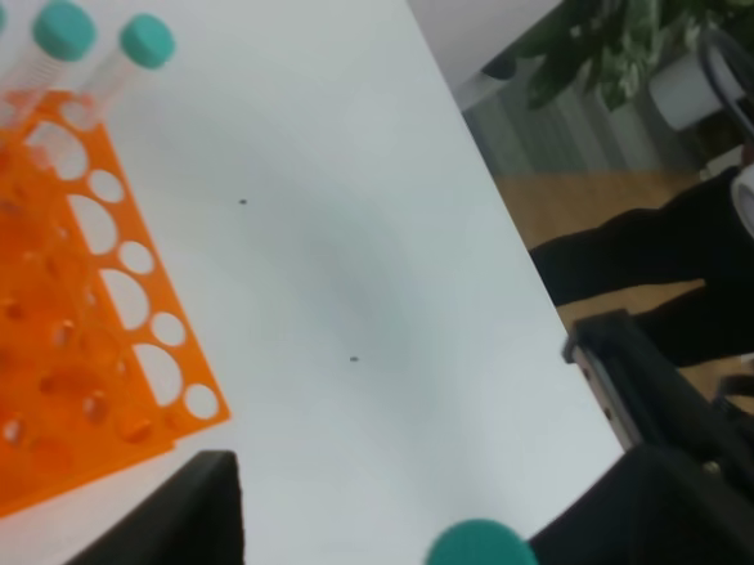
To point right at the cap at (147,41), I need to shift 112 mm left and 52 mm up.
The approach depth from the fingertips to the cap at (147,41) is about 236 mm.
